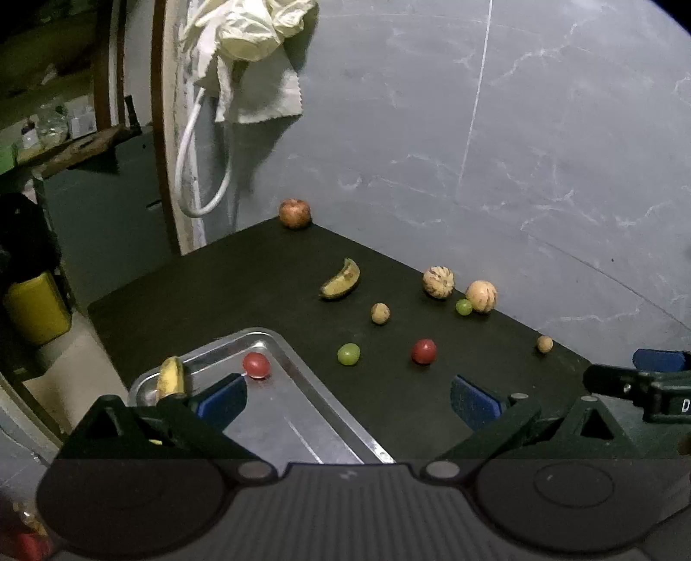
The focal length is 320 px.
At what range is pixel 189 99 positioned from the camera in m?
0.590

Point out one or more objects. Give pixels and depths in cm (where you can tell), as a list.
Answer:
- table (216, 276): 49.8 cm
- apple (295, 212): 61.7 cm
- small red fruit (256, 365): 34.1 cm
- yellow banana (171, 380): 29.2 cm
- metal tray (277, 341): 38.4 cm
- yellow can (37, 307)

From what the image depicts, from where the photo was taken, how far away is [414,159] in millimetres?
478

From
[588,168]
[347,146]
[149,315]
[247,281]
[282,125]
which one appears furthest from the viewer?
[282,125]

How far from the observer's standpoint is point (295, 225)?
2.069 feet

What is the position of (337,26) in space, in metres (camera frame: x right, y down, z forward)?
(-0.023, -0.483, 0.415)

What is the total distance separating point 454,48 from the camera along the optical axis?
0.343 meters

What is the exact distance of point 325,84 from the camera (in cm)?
49.7

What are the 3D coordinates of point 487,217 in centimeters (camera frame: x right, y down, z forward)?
(21.1, -12.5, 45.3)

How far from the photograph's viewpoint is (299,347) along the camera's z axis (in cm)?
40.2

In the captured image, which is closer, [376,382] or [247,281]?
[376,382]

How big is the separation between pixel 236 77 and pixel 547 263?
0.646m

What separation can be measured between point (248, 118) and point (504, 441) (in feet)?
2.240

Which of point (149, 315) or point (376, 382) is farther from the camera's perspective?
point (149, 315)

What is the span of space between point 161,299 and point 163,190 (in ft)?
1.688

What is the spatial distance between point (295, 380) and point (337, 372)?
0.052m

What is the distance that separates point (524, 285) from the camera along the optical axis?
1.516 ft

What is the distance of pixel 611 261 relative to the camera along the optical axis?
35.1cm
